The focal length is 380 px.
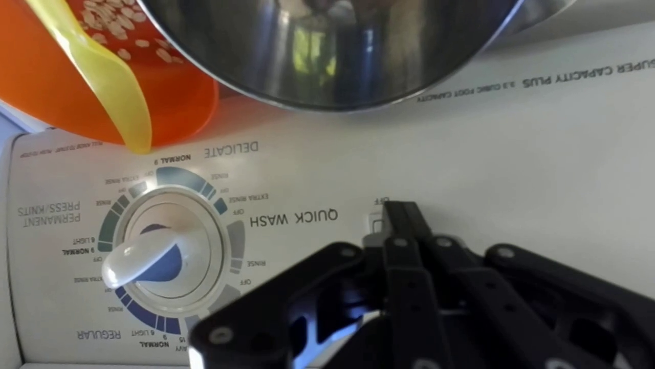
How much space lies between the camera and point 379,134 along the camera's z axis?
0.18 meters

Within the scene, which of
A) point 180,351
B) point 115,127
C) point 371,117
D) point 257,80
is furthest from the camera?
point 115,127

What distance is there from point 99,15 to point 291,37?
11.5 centimetres

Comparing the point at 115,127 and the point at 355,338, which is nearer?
the point at 355,338

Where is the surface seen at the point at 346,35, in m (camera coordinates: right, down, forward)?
(0.006, -0.058, 0.144)

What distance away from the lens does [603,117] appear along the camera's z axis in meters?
0.16

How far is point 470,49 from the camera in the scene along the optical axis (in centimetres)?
13.2

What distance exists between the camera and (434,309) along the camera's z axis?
3.46 inches

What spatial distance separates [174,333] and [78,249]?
0.258ft

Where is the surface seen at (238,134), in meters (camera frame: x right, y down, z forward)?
(-0.049, -0.028, 0.201)

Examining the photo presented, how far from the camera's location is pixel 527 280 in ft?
0.36

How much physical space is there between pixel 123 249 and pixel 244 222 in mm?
58

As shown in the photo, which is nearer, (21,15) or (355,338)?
(355,338)

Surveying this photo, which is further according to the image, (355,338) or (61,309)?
(61,309)

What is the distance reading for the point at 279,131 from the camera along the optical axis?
0.641 ft

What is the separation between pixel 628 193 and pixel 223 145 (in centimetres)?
18.9

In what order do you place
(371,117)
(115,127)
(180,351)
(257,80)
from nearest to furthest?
1. (180,351)
2. (257,80)
3. (371,117)
4. (115,127)

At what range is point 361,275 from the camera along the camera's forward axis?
11.9 centimetres

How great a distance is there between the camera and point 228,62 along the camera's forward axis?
145 millimetres

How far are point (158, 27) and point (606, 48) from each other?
0.590ft

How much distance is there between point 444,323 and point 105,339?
0.709ft

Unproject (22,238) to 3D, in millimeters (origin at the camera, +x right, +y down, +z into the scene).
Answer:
(-192, 33, 234)

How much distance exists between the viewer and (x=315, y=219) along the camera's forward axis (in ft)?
0.62
